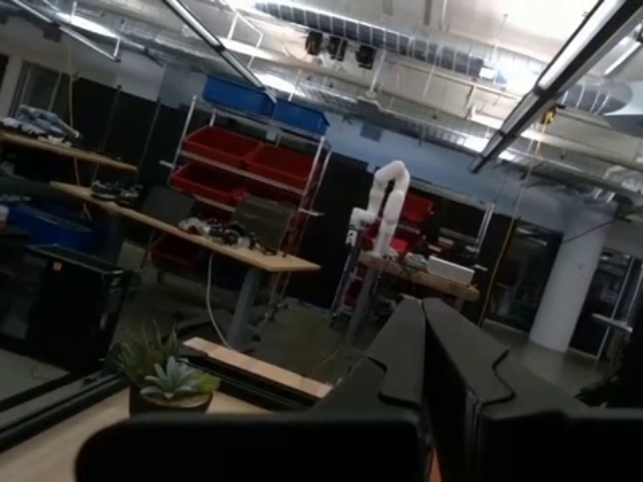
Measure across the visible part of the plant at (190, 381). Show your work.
True span ≈ 8.6 cm
Endpoints: (152, 375), (218, 386)
Span in pixels = sqrt((218 - 152)^2 + (386 - 375)^2) = 67 px
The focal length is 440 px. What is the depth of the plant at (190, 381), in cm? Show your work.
Depth = focal length * true span / span in pixels = 440 * 8.6 / 67 = 56.5 cm
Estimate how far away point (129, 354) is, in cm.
55.2
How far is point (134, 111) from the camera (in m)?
3.797
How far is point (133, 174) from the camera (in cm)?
355.4
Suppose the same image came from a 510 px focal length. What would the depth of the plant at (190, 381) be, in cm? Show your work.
Depth = focal length * true span / span in pixels = 510 * 8.6 / 67 = 65.5 cm
